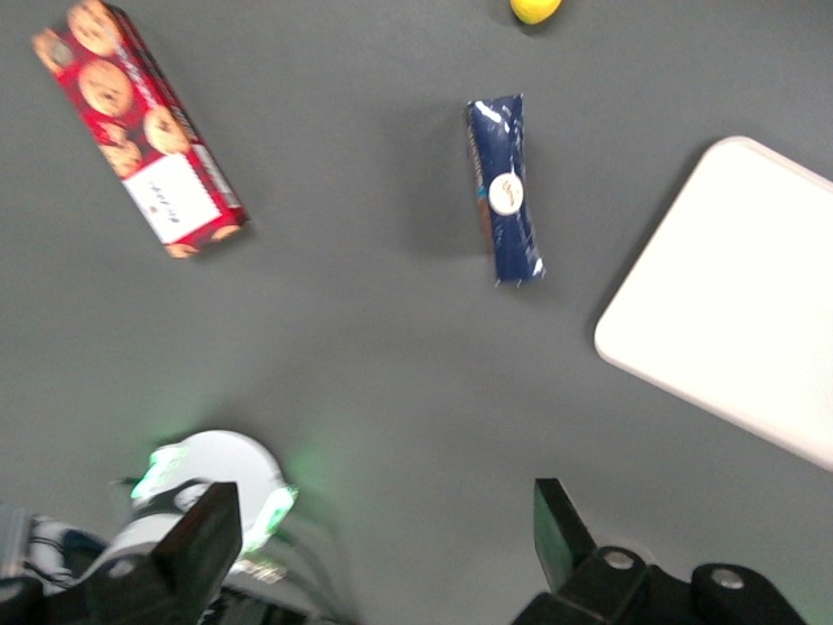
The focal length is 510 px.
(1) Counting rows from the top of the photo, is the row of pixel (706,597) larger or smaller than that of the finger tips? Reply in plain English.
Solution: The row number is larger for pixel (706,597).
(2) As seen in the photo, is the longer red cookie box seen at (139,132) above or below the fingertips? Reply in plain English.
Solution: In the photo, the longer red cookie box seen at (139,132) is above the fingertips.
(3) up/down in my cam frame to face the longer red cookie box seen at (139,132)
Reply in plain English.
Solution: Judging by the wrist camera, the tool tip reaches alignment with the longer red cookie box seen at (139,132) by moving up.
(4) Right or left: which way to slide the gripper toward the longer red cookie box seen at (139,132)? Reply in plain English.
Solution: To grasp the longer red cookie box seen at (139,132), the jaws have to slide left.
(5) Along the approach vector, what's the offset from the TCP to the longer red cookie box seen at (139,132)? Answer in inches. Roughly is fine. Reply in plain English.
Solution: Along the gripper's pointing direction, the longer red cookie box seen at (139,132) lies ahead of the fingertips by 12 inches.
